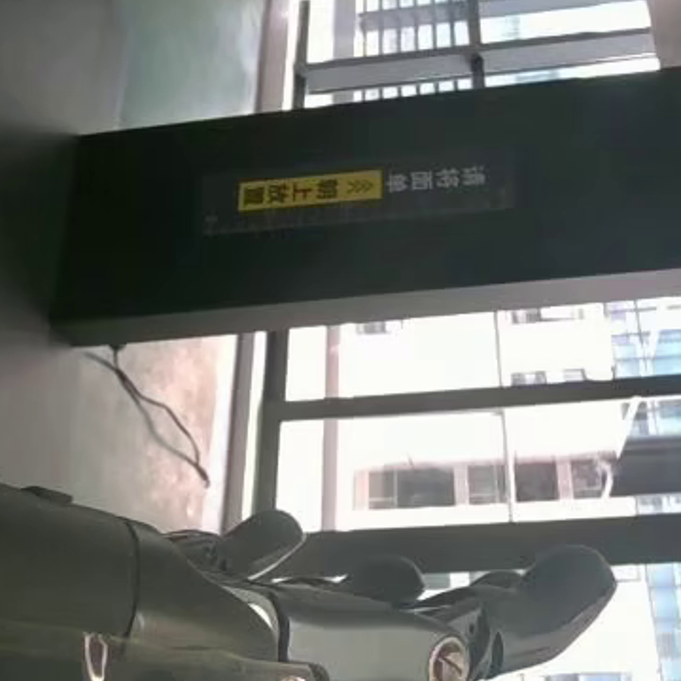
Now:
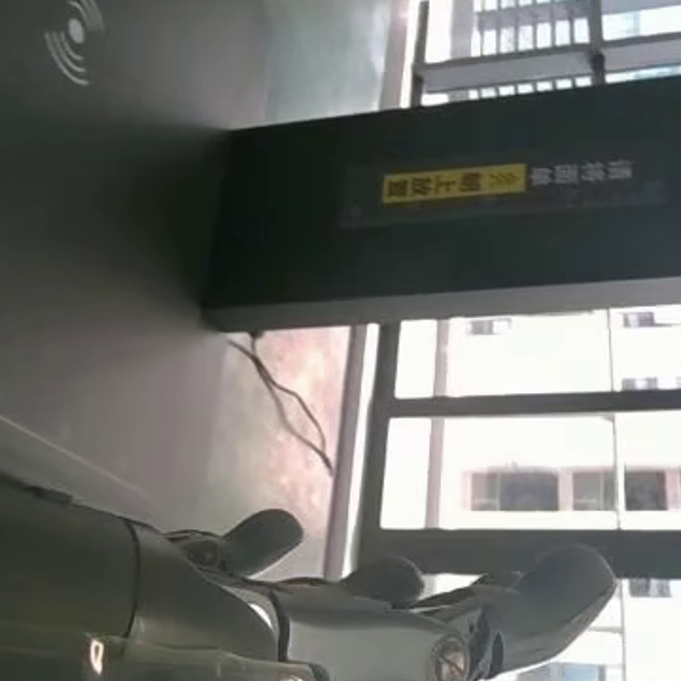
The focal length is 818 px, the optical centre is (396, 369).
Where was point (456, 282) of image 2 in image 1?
[319, 290]
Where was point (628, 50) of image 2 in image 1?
[508, 52]
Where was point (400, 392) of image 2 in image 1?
[290, 395]
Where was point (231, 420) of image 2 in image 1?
[92, 437]
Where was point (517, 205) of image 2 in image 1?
[375, 211]
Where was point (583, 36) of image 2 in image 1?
[463, 39]
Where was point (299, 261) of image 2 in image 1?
[154, 272]
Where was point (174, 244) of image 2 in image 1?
[17, 257]
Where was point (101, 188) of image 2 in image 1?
out of view
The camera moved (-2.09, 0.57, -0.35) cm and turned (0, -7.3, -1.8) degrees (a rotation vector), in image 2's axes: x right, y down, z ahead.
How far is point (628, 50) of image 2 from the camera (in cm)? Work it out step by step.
In image 1: (508, 52)
Lens distortion: small
Corrected for the turn = (508, 52) rotated by (0, 7.3, 1.8) degrees = (627, 49)
Parallax in x = 627 − 628 = -1 px, too small to triangulate
Estimated depth ≈ 388.3 cm
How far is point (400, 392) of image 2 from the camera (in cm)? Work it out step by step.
In image 1: (290, 395)
Lens distortion: small
Corrected for the turn = (290, 395) rotated by (0, 7.3, 1.8) degrees = (394, 393)
Parallax in x = 394 − 400 = -6 px, too small to triangulate
Estimated depth ≈ 390.1 cm
